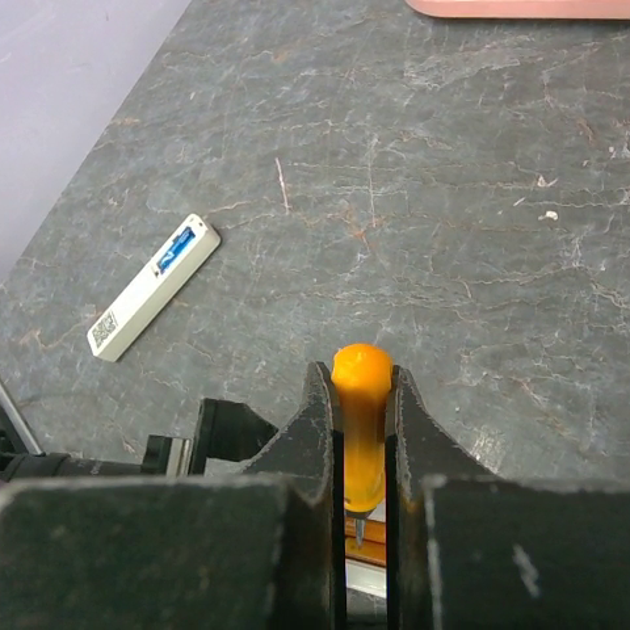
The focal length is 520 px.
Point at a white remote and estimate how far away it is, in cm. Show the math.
Pixel: (194, 242)
Endpoints: (94, 354), (209, 224)
Size in the image = √((209 − 94)² + (354 − 224)²) = 174 px
Actual size ≈ 15.1 cm
Depth = focal length × actual size / size in the image = 520 × 15.1 / 174 = 45.1 cm
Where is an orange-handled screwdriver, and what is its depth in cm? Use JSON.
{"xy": [360, 377], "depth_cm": 12.2}
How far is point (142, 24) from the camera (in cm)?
70.5
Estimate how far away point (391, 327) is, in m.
0.326
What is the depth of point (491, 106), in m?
0.353
